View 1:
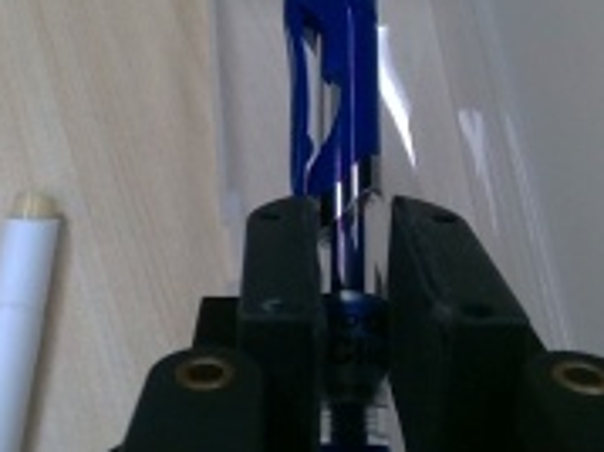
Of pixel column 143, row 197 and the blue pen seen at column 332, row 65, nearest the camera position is the blue pen seen at column 332, row 65.
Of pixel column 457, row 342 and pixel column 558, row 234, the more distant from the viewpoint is pixel column 558, row 234.
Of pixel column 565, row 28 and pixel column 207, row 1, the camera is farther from pixel column 207, row 1.
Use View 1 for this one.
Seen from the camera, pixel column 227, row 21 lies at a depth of 21.2 cm.
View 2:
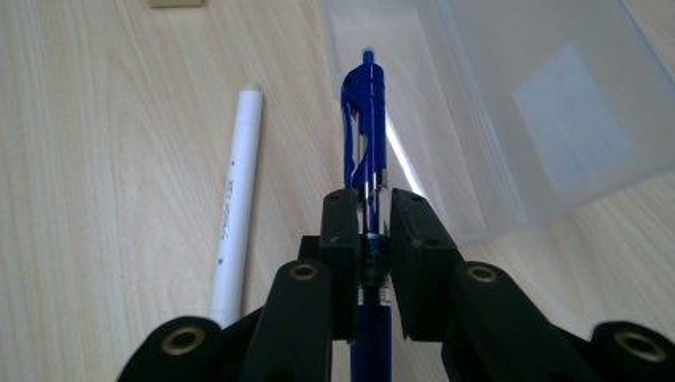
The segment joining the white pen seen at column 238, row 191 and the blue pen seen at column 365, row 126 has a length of 7.9 cm.
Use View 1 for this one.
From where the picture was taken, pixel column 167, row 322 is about 17.9 cm away.
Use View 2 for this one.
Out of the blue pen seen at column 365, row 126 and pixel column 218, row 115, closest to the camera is the blue pen seen at column 365, row 126.
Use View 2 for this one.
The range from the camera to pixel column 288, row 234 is 16.7 cm.
